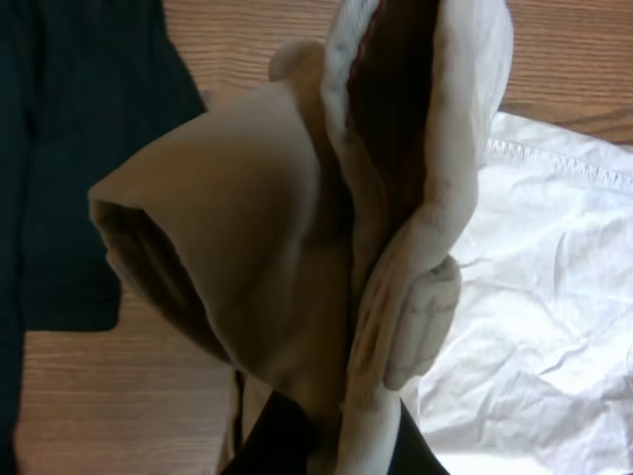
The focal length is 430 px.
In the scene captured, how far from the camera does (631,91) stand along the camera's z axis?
0.323m

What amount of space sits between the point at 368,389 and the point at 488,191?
0.278 meters

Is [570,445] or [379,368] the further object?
[570,445]

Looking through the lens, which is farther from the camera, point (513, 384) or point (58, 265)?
point (513, 384)

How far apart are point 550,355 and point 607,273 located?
0.265 feet

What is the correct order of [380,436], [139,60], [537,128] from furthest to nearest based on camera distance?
[537,128]
[139,60]
[380,436]

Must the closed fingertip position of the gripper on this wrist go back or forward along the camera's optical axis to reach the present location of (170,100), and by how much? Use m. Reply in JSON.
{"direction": "forward", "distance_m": 0.203}

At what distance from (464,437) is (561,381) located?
96mm

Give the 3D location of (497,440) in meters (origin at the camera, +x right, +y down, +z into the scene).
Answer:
(0.140, 0.156, 0.317)

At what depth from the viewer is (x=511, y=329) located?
0.331 meters

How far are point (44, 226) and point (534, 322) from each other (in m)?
0.364

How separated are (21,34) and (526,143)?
0.344 metres

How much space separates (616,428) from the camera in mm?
329

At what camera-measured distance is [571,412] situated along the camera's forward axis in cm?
33.1

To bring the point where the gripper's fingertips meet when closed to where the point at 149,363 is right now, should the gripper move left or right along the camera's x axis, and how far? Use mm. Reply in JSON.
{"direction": "left", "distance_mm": 128}

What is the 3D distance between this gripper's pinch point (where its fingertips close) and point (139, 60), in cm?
27.4

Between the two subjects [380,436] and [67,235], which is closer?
[380,436]

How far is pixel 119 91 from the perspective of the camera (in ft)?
0.949

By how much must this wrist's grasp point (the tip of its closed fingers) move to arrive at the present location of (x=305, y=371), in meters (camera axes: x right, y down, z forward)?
(-0.008, -0.006, -0.006)

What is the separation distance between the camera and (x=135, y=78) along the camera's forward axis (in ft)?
0.951

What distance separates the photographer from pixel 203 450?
1.095ft

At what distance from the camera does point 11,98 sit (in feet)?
0.896

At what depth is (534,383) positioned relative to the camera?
0.333 m

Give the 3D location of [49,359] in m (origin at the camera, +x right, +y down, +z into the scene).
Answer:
(-0.191, 0.087, 0.319)

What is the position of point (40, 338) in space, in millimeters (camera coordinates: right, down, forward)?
(-195, 72, 316)

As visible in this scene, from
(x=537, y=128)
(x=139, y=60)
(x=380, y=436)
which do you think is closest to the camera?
(x=380, y=436)

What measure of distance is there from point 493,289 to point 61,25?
35.0 centimetres
